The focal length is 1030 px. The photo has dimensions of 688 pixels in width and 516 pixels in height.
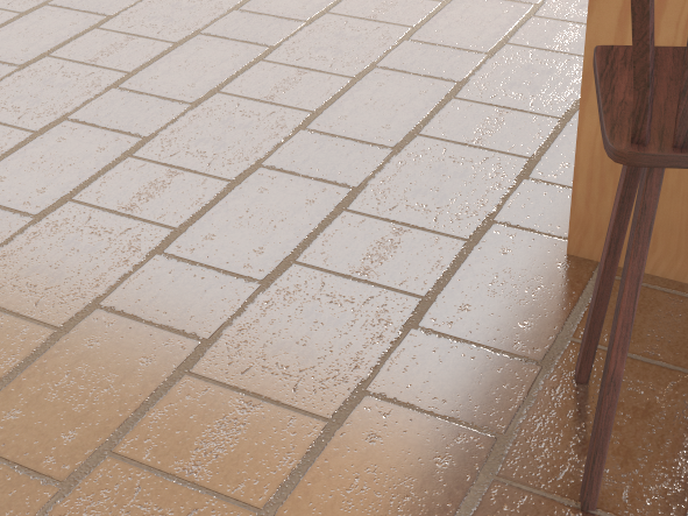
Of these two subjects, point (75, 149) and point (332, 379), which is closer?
point (332, 379)

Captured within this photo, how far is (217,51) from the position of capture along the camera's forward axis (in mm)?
4160

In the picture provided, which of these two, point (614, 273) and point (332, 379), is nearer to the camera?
point (614, 273)

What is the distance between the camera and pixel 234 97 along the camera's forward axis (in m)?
3.82

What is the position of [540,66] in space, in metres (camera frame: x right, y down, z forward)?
(0.75, -0.72, 3.90)

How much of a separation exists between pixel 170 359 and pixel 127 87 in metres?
1.62

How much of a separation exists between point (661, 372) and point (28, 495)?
4.91 ft

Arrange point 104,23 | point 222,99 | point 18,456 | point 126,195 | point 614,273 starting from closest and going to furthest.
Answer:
1. point 614,273
2. point 18,456
3. point 126,195
4. point 222,99
5. point 104,23

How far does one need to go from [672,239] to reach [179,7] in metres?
2.65

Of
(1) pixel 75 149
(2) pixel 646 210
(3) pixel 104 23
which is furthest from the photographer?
(3) pixel 104 23

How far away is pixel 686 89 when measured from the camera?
1.59 meters

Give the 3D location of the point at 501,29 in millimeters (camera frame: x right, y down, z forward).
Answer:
(642, -931, 4206)

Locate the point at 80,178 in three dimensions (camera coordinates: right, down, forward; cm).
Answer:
(-85, -26, 340)

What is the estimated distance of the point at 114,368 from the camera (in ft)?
8.57

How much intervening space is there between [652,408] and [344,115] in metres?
1.70

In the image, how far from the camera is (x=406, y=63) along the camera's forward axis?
13.1 ft

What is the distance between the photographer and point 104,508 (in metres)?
2.24

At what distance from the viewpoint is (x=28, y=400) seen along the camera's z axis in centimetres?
254

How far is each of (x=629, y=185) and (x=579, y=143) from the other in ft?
2.22

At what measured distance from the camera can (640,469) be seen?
7.30ft

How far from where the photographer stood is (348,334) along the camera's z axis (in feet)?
8.75

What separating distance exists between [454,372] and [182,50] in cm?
220

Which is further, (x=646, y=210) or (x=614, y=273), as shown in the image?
(x=614, y=273)
